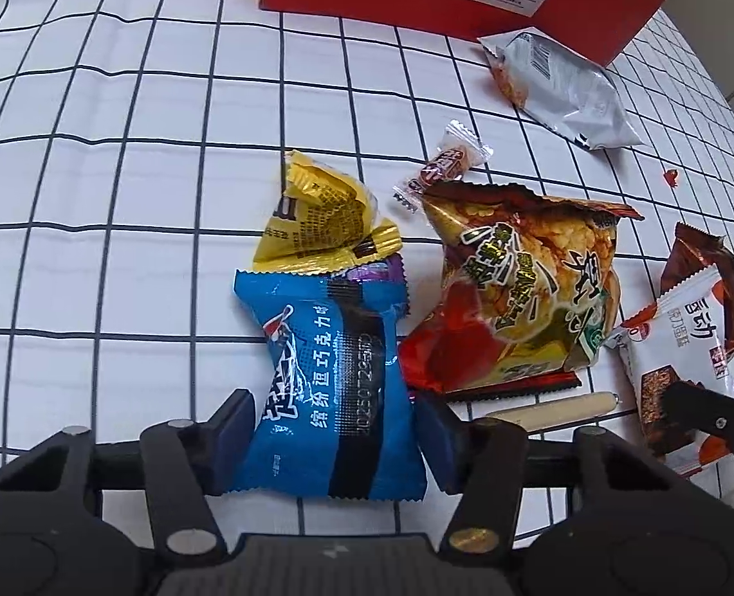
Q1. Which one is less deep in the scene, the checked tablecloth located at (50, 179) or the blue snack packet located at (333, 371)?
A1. the blue snack packet

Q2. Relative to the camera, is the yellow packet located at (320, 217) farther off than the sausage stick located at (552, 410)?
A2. no

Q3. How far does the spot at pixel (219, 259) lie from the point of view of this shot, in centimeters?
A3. 19.1 centimeters

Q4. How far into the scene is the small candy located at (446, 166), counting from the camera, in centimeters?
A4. 22.8 centimeters

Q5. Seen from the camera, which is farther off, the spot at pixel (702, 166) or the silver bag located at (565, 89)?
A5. the spot at pixel (702, 166)

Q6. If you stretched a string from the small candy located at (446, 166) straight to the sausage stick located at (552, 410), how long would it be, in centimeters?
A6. 12.6 centimeters

